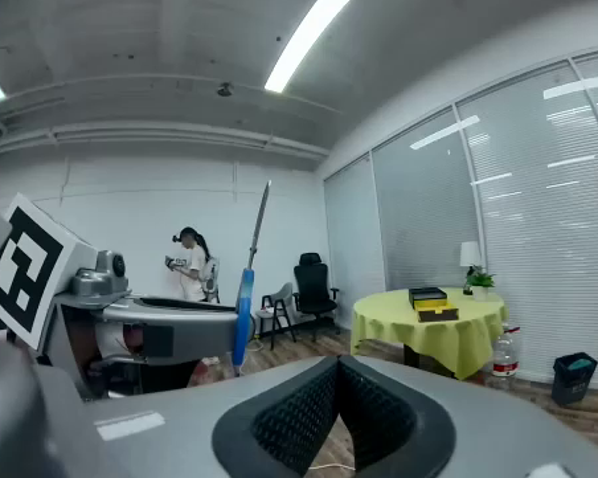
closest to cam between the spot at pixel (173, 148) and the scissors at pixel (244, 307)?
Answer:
The scissors at pixel (244, 307)
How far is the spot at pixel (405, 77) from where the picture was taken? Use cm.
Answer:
Approx. 170.9 centimeters
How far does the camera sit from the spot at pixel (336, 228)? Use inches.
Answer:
Approx. 115.1 inches
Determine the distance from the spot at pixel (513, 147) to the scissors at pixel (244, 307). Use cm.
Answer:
Approx. 189.3 centimeters
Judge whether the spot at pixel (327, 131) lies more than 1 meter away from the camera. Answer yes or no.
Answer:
Yes
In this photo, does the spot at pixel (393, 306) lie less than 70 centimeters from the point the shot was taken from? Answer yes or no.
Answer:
No
